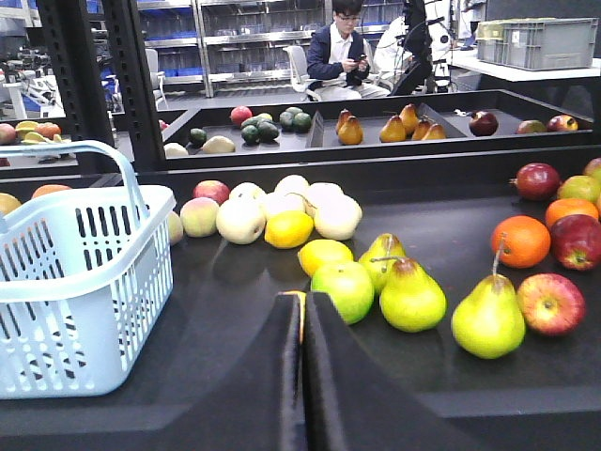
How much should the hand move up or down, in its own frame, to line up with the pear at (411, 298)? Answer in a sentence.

The up/down offset of the pear at (411, 298) from the tool axis, in the tool frame, is 21.3 centimetres down.

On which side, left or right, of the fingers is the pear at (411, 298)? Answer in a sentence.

With the gripper as reference, the pear at (411, 298) sits to the right.

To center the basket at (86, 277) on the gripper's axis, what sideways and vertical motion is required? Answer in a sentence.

In the end effector's frame, pointing the fingers straight at the basket at (86, 277) calls for a shift of 18.7 centimetres left and 13.4 centimetres down.

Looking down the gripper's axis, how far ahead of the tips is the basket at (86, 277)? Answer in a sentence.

Counting only the direction the gripper points, the basket at (86, 277) is ahead of the jaw tips by 27.0 centimetres.

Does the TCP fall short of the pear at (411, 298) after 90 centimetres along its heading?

No.

